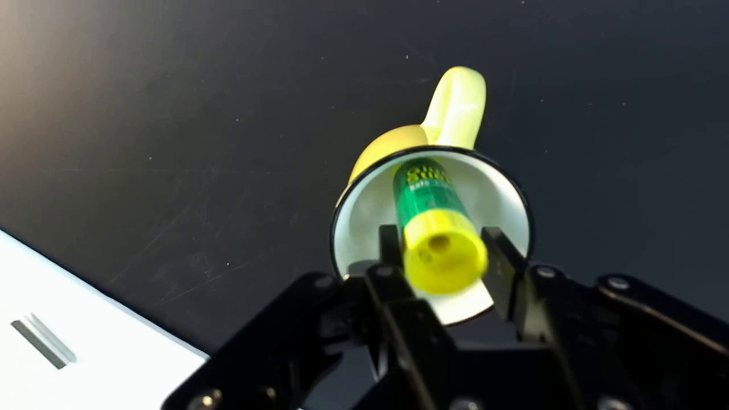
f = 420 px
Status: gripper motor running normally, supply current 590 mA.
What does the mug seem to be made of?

Enamel-coated metal

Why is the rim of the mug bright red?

The rim isn't red; it is black.

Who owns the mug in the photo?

The photo can't show who owns the mug.

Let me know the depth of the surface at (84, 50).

The surface at (84, 50) sits 0.251 meters from the camera.

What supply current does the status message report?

The status message reports a supply current of 590 mA.

